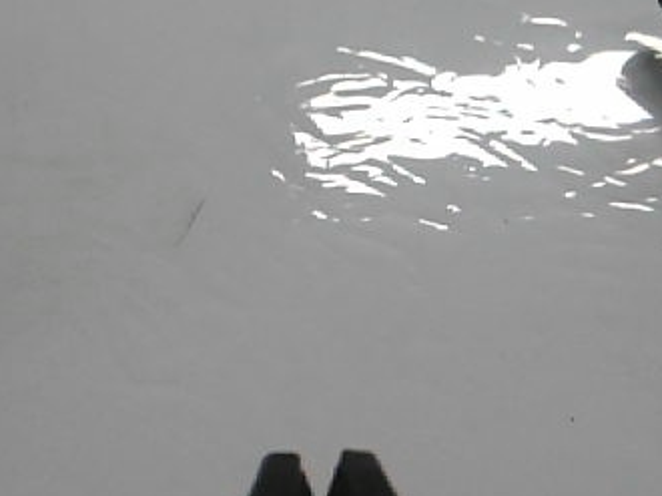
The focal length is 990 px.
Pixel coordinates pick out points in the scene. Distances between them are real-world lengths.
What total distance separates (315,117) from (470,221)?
2.31 inches

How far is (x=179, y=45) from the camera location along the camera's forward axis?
320mm

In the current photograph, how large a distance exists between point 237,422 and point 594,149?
0.136m

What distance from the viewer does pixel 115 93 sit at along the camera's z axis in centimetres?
31.3

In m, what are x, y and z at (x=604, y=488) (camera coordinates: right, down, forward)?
(0.074, 0.065, 0.270)

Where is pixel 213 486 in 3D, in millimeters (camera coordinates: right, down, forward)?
(-32, 65, 270)

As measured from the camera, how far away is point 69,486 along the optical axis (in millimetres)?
269

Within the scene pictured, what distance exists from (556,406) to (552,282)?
0.036 m

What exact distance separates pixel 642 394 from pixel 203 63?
0.167 meters

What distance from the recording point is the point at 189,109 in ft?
1.021

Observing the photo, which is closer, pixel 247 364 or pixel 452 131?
pixel 247 364

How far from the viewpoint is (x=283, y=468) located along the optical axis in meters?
0.112

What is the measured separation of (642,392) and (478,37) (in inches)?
4.82

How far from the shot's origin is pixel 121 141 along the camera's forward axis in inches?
12.06

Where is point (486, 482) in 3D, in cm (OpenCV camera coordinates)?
(4.2, 6.4, 27.1)

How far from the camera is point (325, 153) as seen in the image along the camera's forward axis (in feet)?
1.003

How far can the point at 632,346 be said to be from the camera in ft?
0.929

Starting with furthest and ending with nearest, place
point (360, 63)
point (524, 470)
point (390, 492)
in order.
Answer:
point (360, 63)
point (524, 470)
point (390, 492)

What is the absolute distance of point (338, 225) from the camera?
29.7cm

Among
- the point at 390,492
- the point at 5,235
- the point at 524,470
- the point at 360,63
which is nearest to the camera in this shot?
the point at 390,492

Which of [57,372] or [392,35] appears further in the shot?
[392,35]
